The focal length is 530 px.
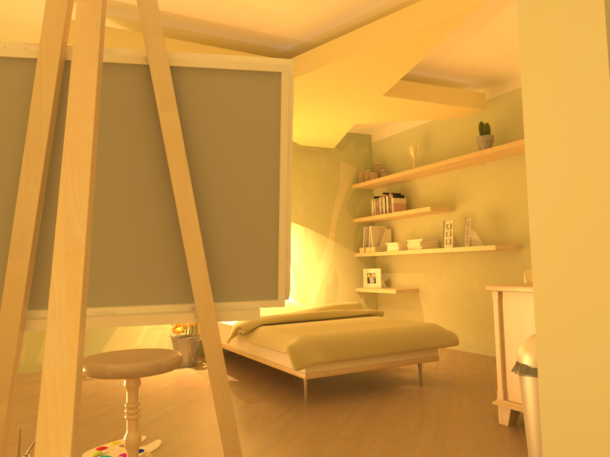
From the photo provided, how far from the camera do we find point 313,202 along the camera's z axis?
233 inches

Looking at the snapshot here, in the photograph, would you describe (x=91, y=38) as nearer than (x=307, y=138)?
Yes

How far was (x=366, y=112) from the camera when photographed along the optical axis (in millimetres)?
4545

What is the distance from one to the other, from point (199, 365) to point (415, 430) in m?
2.45

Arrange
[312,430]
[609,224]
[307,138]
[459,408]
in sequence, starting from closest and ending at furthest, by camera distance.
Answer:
[609,224], [312,430], [459,408], [307,138]

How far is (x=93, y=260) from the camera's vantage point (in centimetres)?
145

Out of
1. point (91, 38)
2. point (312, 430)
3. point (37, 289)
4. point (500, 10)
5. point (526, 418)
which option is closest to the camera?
point (91, 38)

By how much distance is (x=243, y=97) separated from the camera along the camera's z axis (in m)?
1.47

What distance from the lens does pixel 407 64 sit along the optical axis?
3.48m

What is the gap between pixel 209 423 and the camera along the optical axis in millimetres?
2893

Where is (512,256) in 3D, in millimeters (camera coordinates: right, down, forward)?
(1771, 236, 4507)

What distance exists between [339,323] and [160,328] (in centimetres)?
205

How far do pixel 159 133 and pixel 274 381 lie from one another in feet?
9.31

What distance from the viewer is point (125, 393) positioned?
367 cm

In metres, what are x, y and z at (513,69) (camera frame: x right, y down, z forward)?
(1.70, -1.30, 4.32)

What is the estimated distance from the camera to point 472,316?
490cm

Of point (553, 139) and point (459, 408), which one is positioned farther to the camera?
point (459, 408)

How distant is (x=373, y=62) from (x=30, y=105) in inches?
99.6

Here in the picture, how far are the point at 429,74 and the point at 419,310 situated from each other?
96.5 inches

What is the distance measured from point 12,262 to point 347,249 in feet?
16.2

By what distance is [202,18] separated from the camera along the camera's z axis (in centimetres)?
327

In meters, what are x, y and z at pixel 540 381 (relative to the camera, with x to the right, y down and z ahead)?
(0.86, 0.56, 1.94)

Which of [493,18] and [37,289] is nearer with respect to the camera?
[37,289]
